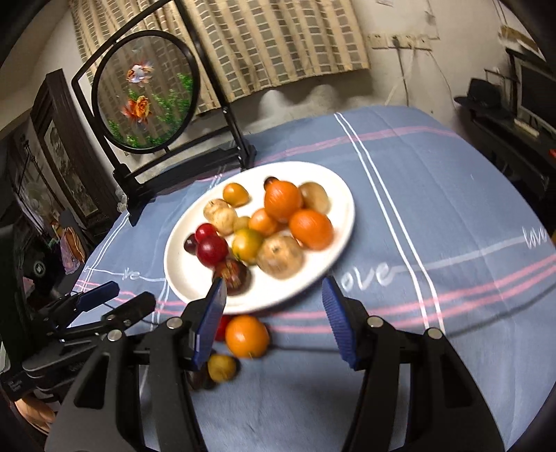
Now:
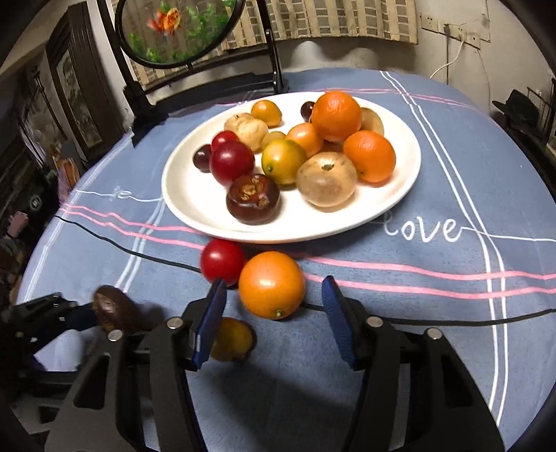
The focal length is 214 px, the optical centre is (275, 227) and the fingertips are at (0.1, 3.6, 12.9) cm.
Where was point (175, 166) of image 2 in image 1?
[171, 252]
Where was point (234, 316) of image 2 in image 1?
[222, 353]
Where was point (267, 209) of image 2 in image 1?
[240, 287]
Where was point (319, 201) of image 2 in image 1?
[274, 275]
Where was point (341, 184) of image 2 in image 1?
[286, 261]
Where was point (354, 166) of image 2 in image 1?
[298, 242]
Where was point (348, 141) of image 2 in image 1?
[291, 223]
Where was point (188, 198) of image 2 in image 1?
[184, 280]
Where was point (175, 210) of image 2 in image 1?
[176, 292]
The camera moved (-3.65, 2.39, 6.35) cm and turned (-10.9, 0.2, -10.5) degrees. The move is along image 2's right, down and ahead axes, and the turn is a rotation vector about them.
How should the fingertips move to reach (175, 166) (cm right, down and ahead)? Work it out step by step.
In image 1: (171, 252)
Lens distortion: too large to triangulate
Depth ≈ 20.4 cm
Right of the camera ≈ -10.6 cm
Down from the camera ≈ -6.5 cm
From the fingertips = (right, down, depth) − fingertips = (-10.6, -6.5, 20.4) − (0.1, 3.6, 12.9) = (-10.7, -10.1, 7.5) cm
Would the fingertips close on that exact spot? no
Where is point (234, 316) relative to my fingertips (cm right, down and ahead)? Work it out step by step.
In image 1: (222, 353)
Lens distortion: too large to triangulate
Depth ≈ 12.5 cm
Right of the camera ≈ -2.6 cm
Down from the camera ≈ 5.7 cm
From the fingertips = (right, down, depth) − fingertips = (-2.6, 5.7, 12.5) − (0.1, 3.6, 12.9) = (-2.7, 2.1, -0.4) cm
Would the fingertips close on that exact spot? no
